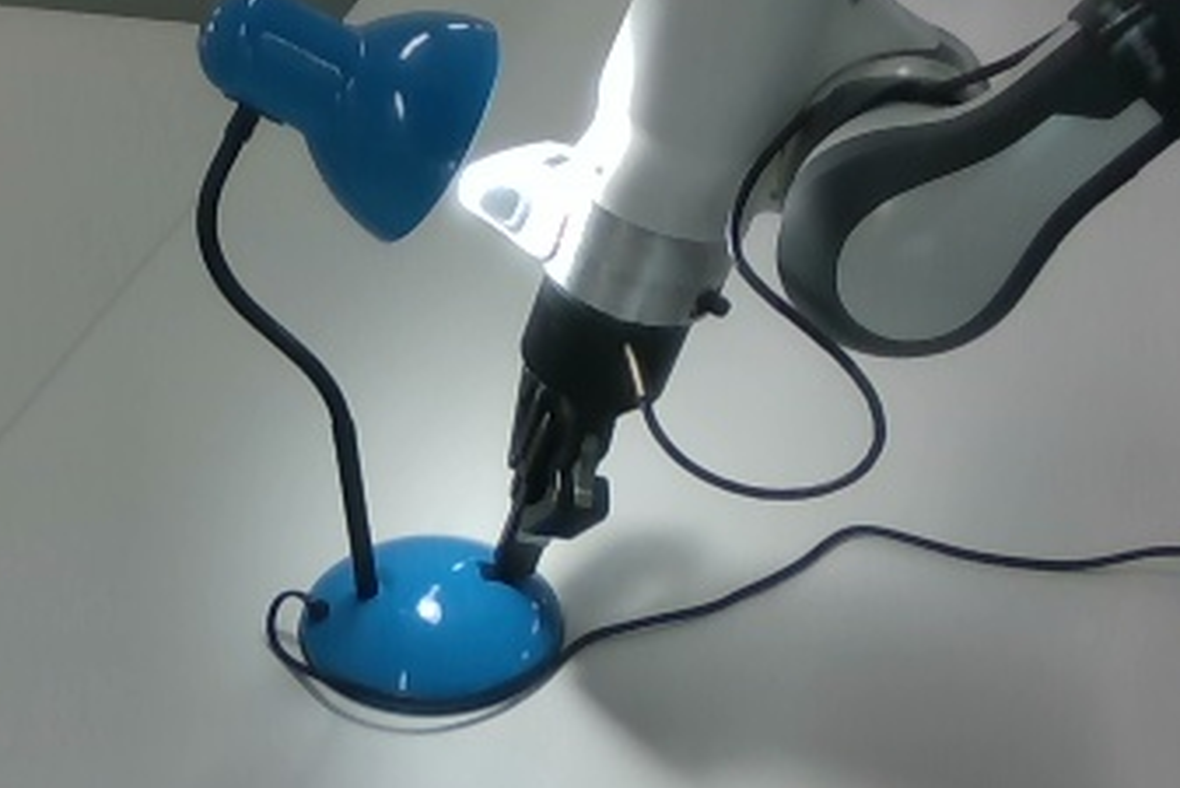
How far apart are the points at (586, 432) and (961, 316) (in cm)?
21.0
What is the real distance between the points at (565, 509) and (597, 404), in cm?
5.2
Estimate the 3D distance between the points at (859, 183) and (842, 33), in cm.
9.5
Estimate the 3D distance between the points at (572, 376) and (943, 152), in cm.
22.4
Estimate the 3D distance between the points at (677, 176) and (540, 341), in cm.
11.6
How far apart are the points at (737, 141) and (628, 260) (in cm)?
7.3
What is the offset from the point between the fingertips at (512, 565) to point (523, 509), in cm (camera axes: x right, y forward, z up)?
0.1, -4.2, 2.9
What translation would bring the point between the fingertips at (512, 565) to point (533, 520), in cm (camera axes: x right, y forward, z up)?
0.3, -6.7, 2.4
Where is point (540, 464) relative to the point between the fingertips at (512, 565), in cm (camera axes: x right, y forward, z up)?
0.7, -6.4, 5.2
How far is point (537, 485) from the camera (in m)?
1.068
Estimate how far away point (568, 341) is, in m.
1.001
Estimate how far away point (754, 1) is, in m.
0.883
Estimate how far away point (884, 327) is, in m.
0.865
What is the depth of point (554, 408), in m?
1.053
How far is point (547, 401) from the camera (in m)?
1.065
